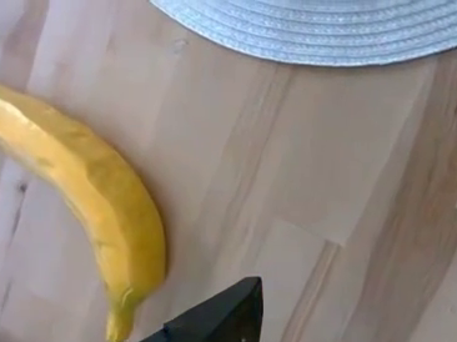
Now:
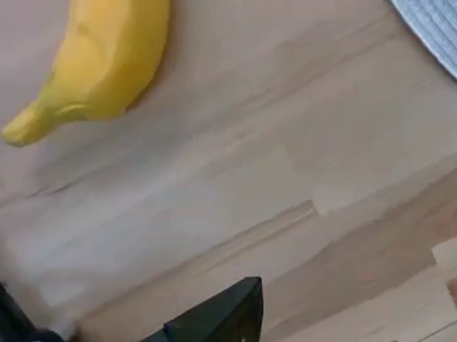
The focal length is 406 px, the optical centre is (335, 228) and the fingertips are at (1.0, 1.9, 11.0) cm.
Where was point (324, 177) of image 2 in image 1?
[323, 215]
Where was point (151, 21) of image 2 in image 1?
[135, 204]
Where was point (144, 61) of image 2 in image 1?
[148, 232]
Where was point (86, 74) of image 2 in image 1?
[118, 267]
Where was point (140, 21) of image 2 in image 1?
[127, 210]
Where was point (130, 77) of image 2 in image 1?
[147, 248]
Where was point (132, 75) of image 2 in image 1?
[148, 245]
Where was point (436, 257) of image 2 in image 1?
out of view
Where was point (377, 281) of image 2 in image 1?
[431, 267]
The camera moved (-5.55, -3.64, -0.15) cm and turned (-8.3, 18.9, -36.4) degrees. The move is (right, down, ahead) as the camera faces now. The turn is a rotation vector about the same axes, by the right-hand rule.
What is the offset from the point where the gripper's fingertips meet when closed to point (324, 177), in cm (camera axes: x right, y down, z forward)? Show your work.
Same point in image 1: (323, 215)
Lens distortion: small
Without the rotation = (323, 215) rotated by (8.3, -18.9, 36.4) degrees = (221, 108)
Shift in x = 221 - 324 = -103 px
Pixels from centre = 221 - 335 = -114 px
Depth = (focal length * move right - pixels from centre * move ahead) / shift = (406 * (-5.55) - (-114) * (-0.15)) / (-103) = (-2253.3 - 17.1) / (-103) = -2270.4 / (-103) = 22.0 cm
Right of the camera = (x - centre x) * depth / focal length = (324 - 335) * 22.0 / 406 = -0.6 cm
Down from the camera = (y - centre y) * depth / focal length = (177 - 228) * 22.0 / 406 = -2.8 cm
From the fingertips = (right, down, depth) - fingertips = (-0.6, -2.8, 22.0) - (1.0, 1.9, 11.0) = (-1.6, -4.7, 11.0) cm
Between the fingers? no
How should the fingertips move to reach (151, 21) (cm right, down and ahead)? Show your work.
Same point in image 1: (135, 204)
Lens distortion: small
Without the rotation = (135, 204) rotated by (8.3, -18.9, 36.4) degrees = (20, -66)
Shift in x = 20 - 151 = -131 px
Pixels from centre = 20 - 335 = -315 px
Depth = (focal length * move right - pixels from centre * move ahead) / shift = (406 * (-5.55) - (-315) * (-0.15)) / (-131) = (-2253.3 - 47.25) / (-131) = -2300.55 / (-131) = 17.6 cm
Right of the camera: about -8.1 cm
Down from the camera: about -9.1 cm
From the fingertips = (right, down, depth) - fingertips = (-8.1, -9.1, 17.6) - (1.0, 1.9, 11.0) = (-9.1, -11.0, 6.6) cm
Between the fingers? no
